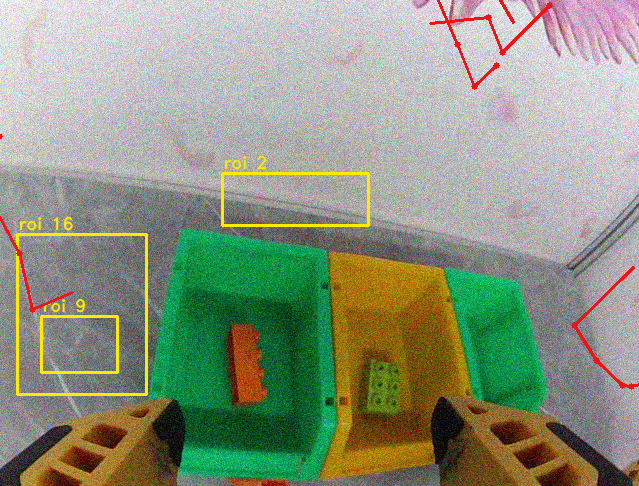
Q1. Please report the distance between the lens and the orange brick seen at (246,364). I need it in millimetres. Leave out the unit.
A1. 247

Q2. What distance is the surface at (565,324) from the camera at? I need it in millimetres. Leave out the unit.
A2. 448

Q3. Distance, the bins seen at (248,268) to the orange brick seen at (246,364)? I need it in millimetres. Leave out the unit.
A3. 79

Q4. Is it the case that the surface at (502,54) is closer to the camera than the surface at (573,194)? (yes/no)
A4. Yes.

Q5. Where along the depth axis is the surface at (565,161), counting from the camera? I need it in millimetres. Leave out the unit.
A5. 364

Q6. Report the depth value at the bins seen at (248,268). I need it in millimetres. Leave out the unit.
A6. 276

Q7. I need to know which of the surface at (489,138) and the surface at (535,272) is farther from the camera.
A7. surface at (535,272)

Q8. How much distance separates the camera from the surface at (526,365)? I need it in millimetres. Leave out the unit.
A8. 287

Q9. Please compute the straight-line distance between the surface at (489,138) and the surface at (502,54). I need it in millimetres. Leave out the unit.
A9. 114

